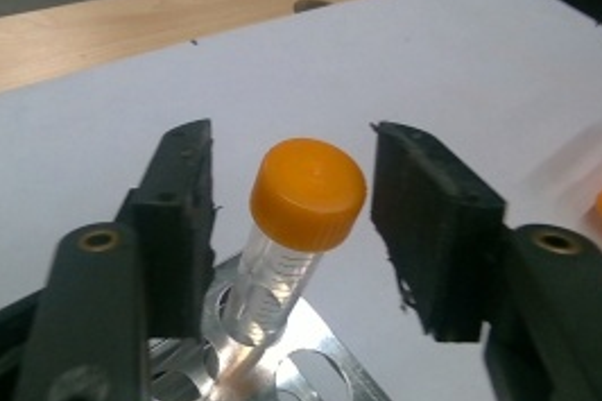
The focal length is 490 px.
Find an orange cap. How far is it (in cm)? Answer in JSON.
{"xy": [308, 189], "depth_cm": 8.8}
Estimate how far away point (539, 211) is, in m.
0.283
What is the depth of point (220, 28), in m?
0.392
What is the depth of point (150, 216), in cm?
7.9
